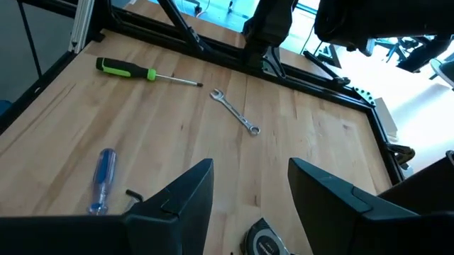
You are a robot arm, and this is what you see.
Relative to the silver wrench seen at (216, 95), does the blue-handled screwdriver seen at (103, 176) belong to the foreground or the background of the shot?
(A) the background
(B) the foreground
Answer: B
Slicing the image top to bottom at a point between the blue-handled screwdriver seen at (103, 176) and the silver wrench seen at (216, 95), would the silver wrench seen at (216, 95) be in the right or left half?
(A) right
(B) left
Answer: A
Sideways bump of the blue-handled screwdriver seen at (103, 176) with the gripper: trailing edge is right or left, camera view?
(A) left
(B) right
Answer: B
For someone standing across from the camera and looking straight back at it, is the silver wrench seen at (216, 95) to the left or right of the green-handled screwdriver seen at (118, 67)?
(A) right
(B) left
Answer: B
